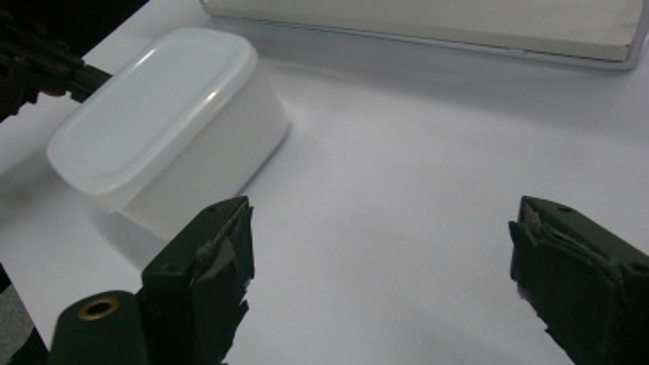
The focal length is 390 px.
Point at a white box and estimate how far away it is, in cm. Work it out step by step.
Location: (168, 139)
Opposite edges: (97, 205), (256, 60)
Size in the image = √((256 − 97)² + (205 − 60)²) = 215 px
Actual size ≈ 11.2 cm
Distance = focal length × actual size / size in the image = 390 × 11.2 / 215 = 20.3 cm
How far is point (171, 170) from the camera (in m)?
0.202
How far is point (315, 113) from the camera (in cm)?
27.0
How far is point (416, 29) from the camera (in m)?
0.265
